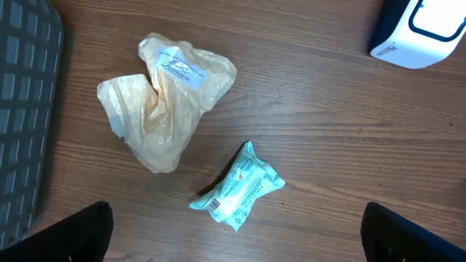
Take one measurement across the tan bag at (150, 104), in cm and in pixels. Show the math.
Real size ≈ 16.0 cm
Opposite edges: (125, 142), (191, 46)
Size in pixels = √((191 − 125)² + (142 − 46)²) = 116 px
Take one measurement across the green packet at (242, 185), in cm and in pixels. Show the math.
Real size ≈ 11.3 cm
Opposite edges: (212, 216), (266, 162)
Size in pixels = √((266 − 212)² + (216 − 162)²) = 76 px
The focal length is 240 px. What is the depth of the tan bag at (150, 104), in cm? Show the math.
Distance = focal length × real size ÷ size in pixels = 240 × 16.0 ÷ 116 = 33.1 cm
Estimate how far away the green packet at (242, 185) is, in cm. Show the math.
Distance = focal length × real size ÷ size in pixels = 240 × 11.3 ÷ 76 = 35.7 cm
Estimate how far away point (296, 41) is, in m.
0.370
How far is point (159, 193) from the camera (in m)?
0.373
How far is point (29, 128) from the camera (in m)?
0.294
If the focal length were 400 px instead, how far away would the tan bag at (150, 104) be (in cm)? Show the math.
Distance = focal length × real size ÷ size in pixels = 400 × 16.0 ÷ 116 = 55.2 cm
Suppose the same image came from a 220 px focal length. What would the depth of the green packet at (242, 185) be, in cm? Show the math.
Distance = focal length × real size ÷ size in pixels = 220 × 11.3 ÷ 76 = 32.7 cm
